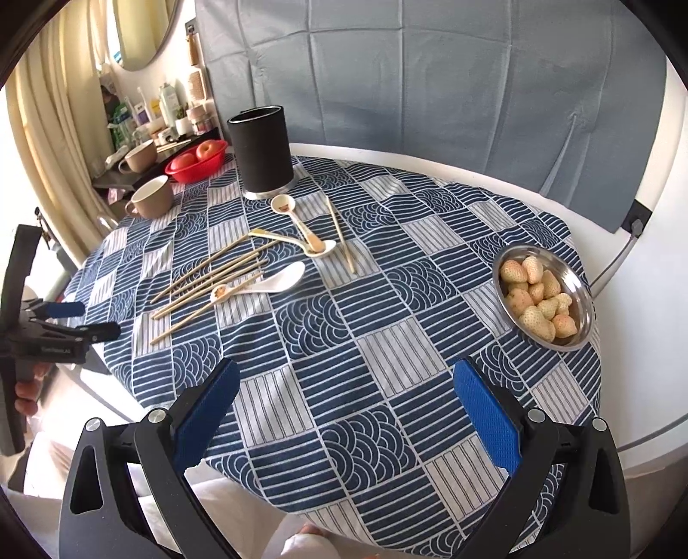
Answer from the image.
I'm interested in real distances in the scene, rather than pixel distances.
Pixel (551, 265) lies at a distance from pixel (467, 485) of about 31.2 cm.
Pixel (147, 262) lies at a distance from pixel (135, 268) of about 3.0 cm.
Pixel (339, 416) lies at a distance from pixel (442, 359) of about 12.4 cm.
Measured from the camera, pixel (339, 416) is 23.2 cm away.
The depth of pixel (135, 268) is 38.0 cm.
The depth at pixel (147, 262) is 39.0 cm.
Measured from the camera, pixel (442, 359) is 26.3 cm away.
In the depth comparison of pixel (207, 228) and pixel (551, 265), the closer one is pixel (551, 265).
